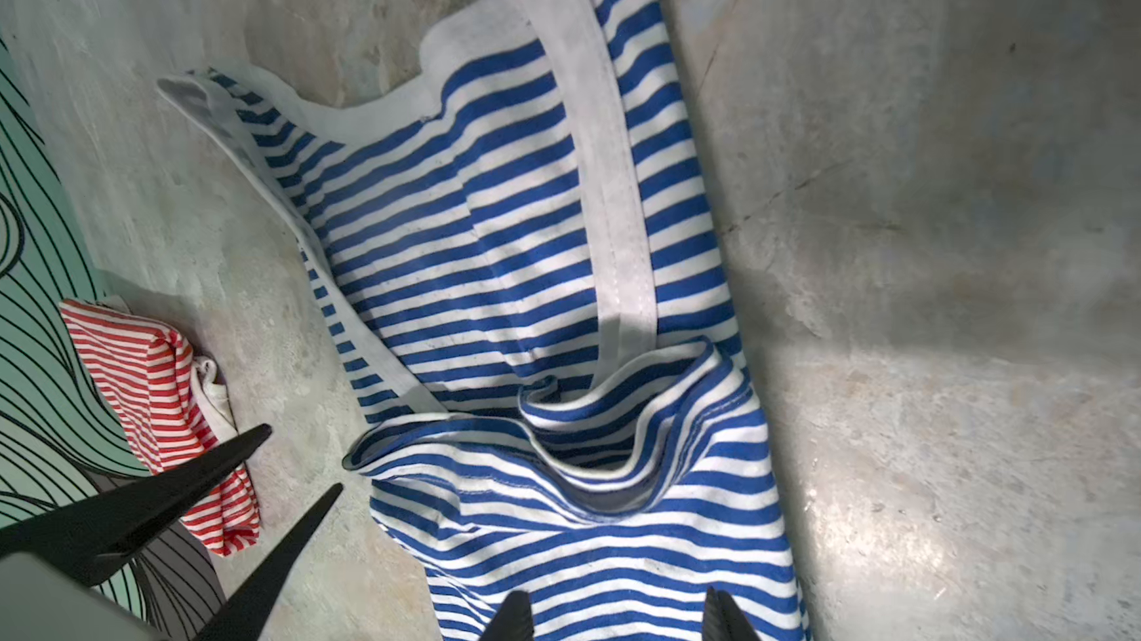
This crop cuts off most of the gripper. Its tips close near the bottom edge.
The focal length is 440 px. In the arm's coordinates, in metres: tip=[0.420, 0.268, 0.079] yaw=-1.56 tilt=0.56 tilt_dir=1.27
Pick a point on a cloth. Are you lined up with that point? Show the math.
Cloth: at (166, 403)
Spot straight below the gripper: (696, 487)
Gap right in the image ≈ -0.413 m
Gap up in the image ≈ -0.051 m (measured in the arm's xy plane; from this camera angle, the point appears above the landing spot)
Image right, in the arm's axes = (cos(yaw), sin(yaw)) = (cos(-1.56), sin(-1.56)) = (0.011, -1.000)
Image up, in the arm's axes = (-sin(yaw), cos(yaw)) = (1.000, 0.011)
Move = gap right × image right + gap up × image up = -0.413 × (0.011, -1.000) + (-0.051) × (1.000, 0.011) = (-0.056, 0.412) m
Goal = tip + move = (0.420, 0.268) + (-0.056, 0.412) = (0.364, 0.680) m
Distance to move = √((-0.056)² + 0.412²) = 0.416 m
Lined up (within 0.02 m)? 0.416 ≥ 0.02, so no
